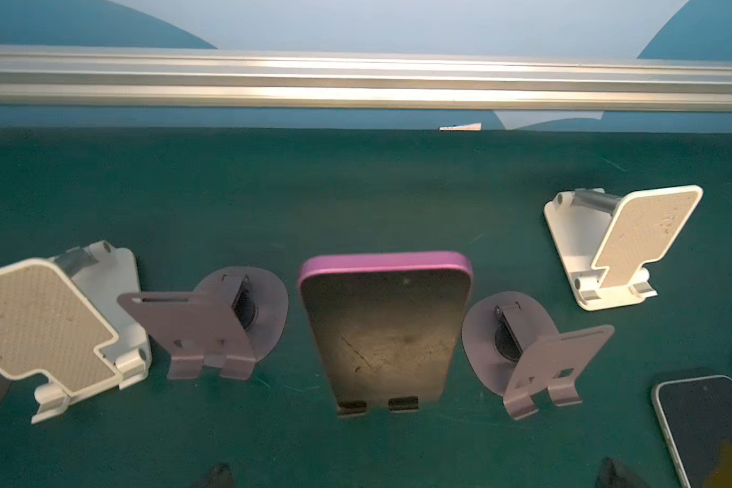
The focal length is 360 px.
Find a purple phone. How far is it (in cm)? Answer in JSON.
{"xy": [384, 304], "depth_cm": 15.1}
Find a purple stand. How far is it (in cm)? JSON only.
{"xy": [217, 326], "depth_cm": 22.5}
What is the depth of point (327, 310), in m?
0.15
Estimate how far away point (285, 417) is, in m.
0.27
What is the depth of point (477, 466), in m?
0.26
